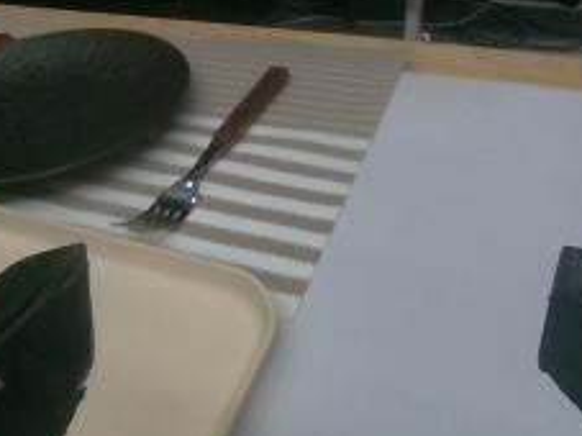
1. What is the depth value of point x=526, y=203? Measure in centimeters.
I'd estimate 30.7 cm.
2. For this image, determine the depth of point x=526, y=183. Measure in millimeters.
Estimated at 321 mm.
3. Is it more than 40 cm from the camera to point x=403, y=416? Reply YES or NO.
NO.
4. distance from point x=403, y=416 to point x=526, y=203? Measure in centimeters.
Somewhere around 15.0 cm.
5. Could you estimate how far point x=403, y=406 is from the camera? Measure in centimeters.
Roughly 21.9 cm.
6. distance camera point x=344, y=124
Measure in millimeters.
373 mm.
